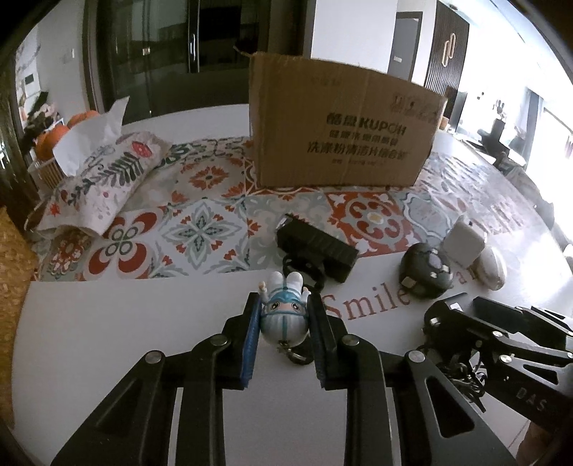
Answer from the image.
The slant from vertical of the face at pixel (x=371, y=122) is 2°.
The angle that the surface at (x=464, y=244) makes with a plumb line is 3°.
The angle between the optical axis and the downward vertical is 44°.
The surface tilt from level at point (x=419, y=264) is 9°.
